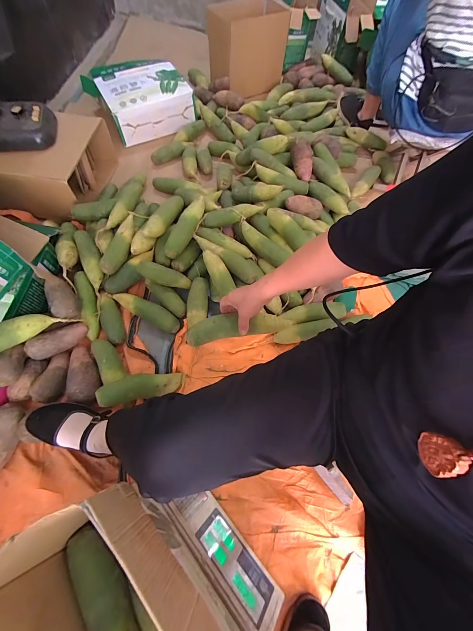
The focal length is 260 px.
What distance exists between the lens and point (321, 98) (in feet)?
4.31

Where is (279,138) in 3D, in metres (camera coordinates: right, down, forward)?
(0.162, -0.667, 0.994)

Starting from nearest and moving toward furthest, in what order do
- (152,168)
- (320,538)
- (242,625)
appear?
(242,625), (320,538), (152,168)

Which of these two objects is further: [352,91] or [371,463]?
[352,91]

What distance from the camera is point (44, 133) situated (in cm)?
86.4

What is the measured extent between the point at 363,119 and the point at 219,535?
5.281 feet

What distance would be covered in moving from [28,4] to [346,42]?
147.8 centimetres

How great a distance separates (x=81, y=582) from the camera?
1.266ft

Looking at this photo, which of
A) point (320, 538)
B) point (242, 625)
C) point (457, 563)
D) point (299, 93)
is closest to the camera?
point (457, 563)

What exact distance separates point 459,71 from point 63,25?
1.73m

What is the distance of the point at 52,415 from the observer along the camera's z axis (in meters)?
0.58

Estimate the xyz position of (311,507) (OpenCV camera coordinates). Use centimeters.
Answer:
(16.6, 42.7, 58.7)

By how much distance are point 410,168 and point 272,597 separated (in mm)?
1568

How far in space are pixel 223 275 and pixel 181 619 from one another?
65.4cm

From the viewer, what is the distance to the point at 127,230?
785mm

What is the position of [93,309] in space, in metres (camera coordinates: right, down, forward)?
(-0.420, -0.017, 0.773)

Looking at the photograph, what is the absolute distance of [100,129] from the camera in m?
1.01

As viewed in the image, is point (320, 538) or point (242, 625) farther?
point (320, 538)

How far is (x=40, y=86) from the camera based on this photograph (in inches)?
48.86

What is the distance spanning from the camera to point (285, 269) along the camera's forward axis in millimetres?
450

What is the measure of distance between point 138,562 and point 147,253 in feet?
2.33

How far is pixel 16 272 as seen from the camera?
2.209 feet

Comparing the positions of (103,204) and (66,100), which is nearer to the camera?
(103,204)
